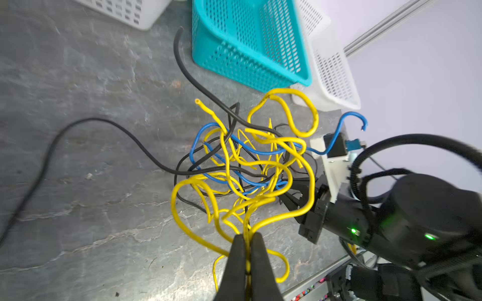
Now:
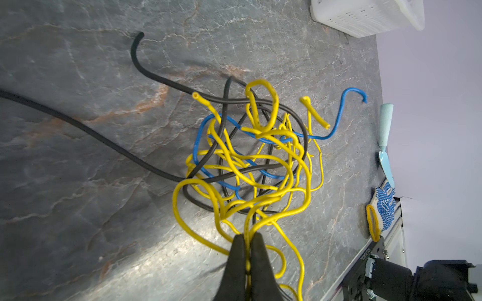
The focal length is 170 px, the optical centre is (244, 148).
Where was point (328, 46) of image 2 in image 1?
[304, 116]
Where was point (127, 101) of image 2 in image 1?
[212, 137]
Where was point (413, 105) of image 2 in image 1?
[375, 156]
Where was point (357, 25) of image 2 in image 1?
[320, 106]
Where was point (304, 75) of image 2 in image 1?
[289, 131]
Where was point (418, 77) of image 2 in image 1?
[374, 136]
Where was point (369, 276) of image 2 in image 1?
[349, 278]
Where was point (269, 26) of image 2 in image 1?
[269, 107]
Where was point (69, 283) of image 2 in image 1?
[191, 202]
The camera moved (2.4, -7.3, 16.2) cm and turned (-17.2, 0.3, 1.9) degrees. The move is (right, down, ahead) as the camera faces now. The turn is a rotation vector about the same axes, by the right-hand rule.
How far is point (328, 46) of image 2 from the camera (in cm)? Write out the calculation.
In image 1: (304, 116)
Lens distortion: small, but non-square pixels can throw off triangulation
Depth by eye ≈ 30.7 cm
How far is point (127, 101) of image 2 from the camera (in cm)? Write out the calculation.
In image 1: (212, 137)
Lens distortion: small
With the camera's turn undone = (212, 137) rotated by (17.2, -0.3, -1.9) degrees = (208, 84)
Shift in x = 208 - 127 = 81 px
Pixels from centre = 208 - 244 = -36 px
Depth = (focal length × move right - pixels from centre × move ahead) / shift = (170 × 2.4 - (-36) × 16.2) / 81 = (408 - (-583.2)) / 81 = 991.2 / 81 = 12.2 cm
